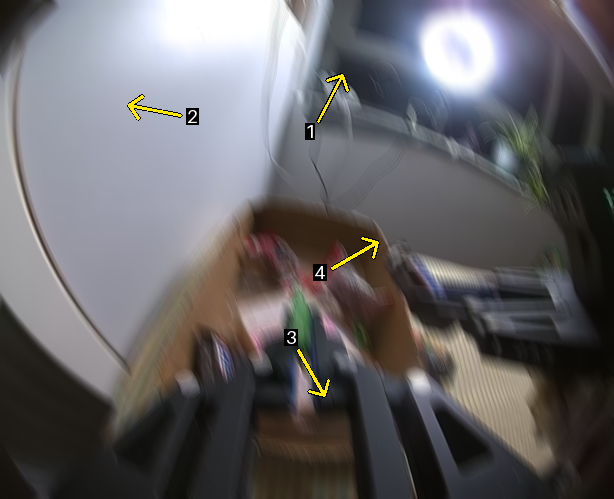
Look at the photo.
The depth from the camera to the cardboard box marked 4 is 28.6 centimetres.
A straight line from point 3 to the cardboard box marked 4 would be 24.4 centimetres long.
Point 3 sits 6.8 centimetres from the camera.
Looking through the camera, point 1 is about 105.9 centimetres away.
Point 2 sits 10.0 centimetres from the camera.
